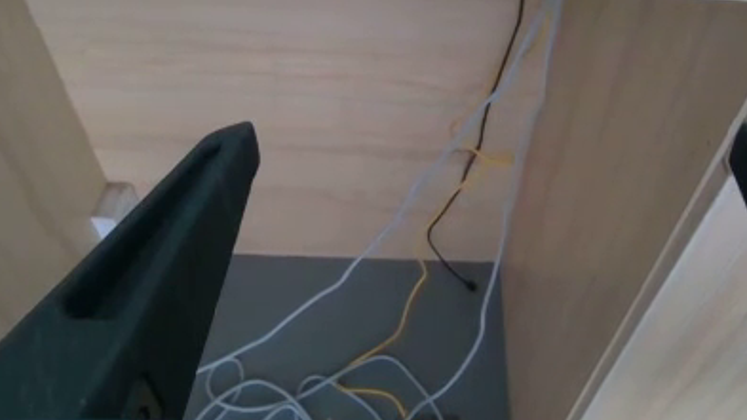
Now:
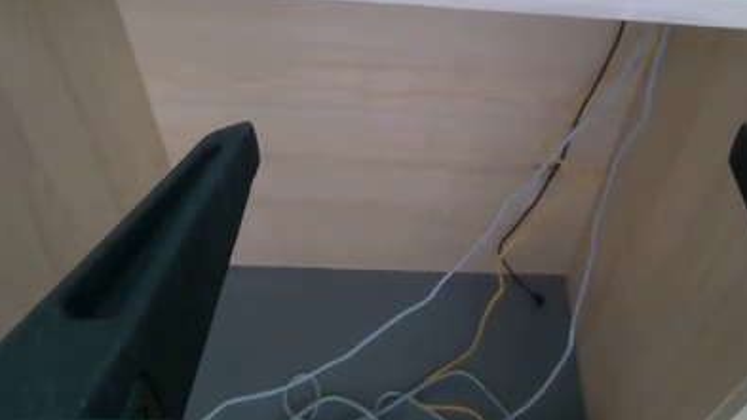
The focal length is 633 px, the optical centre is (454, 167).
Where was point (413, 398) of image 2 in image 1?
[335, 382]
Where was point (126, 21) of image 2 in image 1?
out of view
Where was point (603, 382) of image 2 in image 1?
[519, 366]
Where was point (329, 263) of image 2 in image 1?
[262, 248]
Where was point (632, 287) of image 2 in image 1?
[538, 270]
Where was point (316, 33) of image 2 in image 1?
[218, 15]
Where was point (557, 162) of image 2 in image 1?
[470, 149]
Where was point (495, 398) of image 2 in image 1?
[417, 382]
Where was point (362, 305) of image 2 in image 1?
[291, 290]
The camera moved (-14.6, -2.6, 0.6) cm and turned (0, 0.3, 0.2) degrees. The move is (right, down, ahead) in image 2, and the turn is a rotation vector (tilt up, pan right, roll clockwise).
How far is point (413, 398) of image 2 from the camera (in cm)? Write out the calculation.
Same point in image 1: (335, 382)
Lens distortion: small
Without the rotation = (335, 382) rotated by (0, -0.3, -0.2) degrees = (332, 383)
Shift in x = 332 - 413 = -81 px
Pixels from centre = 332 - 454 = -122 px
Depth = (focal length * move right - pixels from centre * move ahead) / shift = (633 * (-14.6) - (-122) * 0.6) / (-81) = (-9241.8 - (-73.2)) / (-81) = -9168.6 / (-81) = 113.2 cm
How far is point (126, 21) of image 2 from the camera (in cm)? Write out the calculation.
Same point in image 1: out of view, so can't triangulate
Estimated depth: about 85.5 cm
